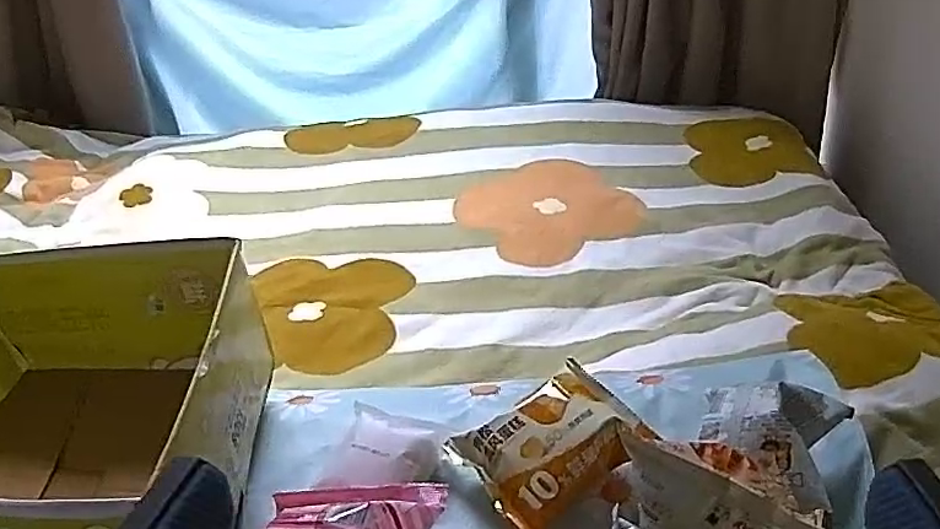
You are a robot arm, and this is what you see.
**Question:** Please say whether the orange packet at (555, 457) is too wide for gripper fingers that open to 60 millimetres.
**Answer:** Yep

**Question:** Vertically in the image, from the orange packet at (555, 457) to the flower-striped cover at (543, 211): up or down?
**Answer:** Up

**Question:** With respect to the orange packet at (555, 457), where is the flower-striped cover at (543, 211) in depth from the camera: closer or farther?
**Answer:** Farther

